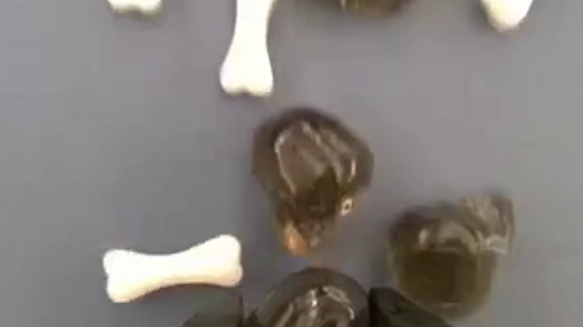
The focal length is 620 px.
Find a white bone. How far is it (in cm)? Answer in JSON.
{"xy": [205, 265], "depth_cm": 11.1}
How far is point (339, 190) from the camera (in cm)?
10.2
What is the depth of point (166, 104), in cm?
11.2
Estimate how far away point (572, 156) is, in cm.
11.7
